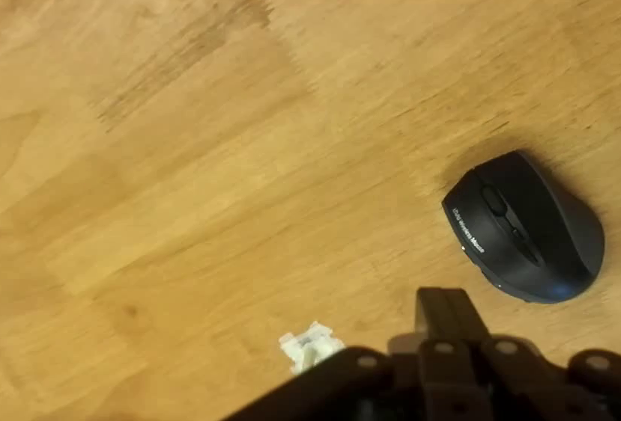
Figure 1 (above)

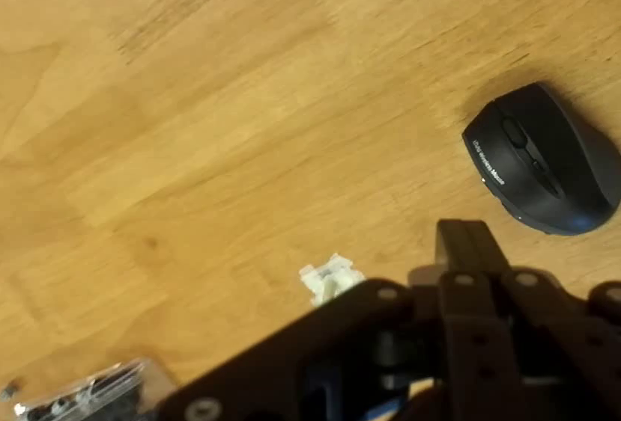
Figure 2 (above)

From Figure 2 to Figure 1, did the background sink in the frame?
Yes.
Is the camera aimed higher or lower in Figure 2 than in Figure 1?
Lower.
